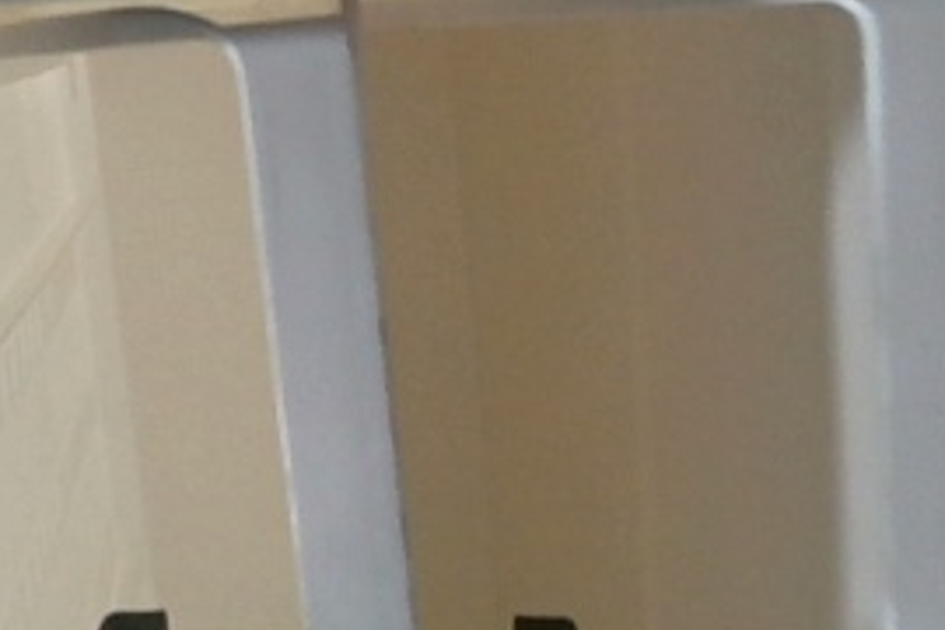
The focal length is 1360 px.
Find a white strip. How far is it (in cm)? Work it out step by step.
Location: (320, 425)
Opposite edges: (295, 548), (403, 534)
Size in pixels = sqrt((403 - 295)**2 + (548 - 534)**2) = 109 px
Actual size ~ 1.1 cm
Distance from the camera = focal length * actual size / size in pixels = 1360 * 1.1 / 109 = 13.7 cm
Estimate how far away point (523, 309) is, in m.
0.230
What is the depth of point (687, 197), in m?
0.204
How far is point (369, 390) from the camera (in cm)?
13.9
